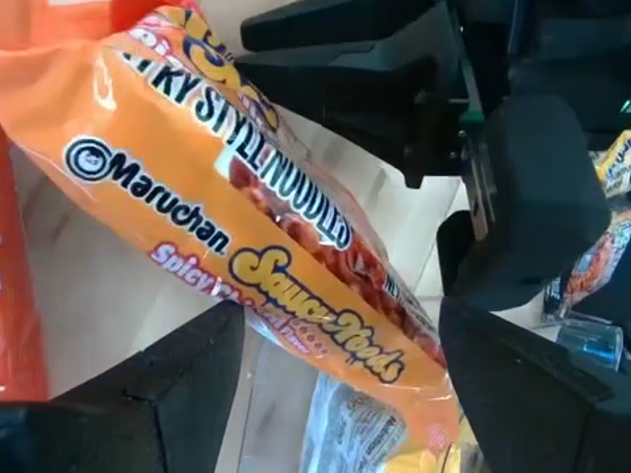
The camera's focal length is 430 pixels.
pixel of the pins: Not in view
